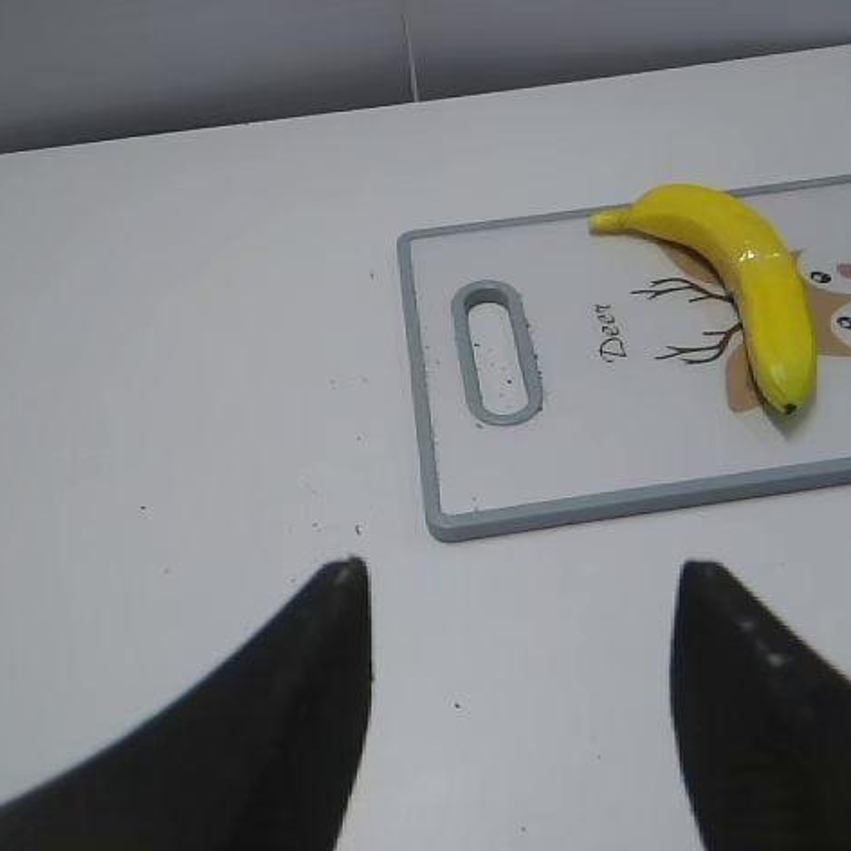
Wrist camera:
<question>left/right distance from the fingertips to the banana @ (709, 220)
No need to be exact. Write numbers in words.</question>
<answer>Right eleven centimetres.</answer>
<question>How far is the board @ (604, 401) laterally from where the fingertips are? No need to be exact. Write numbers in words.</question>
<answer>Right five centimetres.</answer>
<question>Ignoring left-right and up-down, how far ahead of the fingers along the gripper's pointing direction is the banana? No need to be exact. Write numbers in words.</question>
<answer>Forty-one centimetres.</answer>
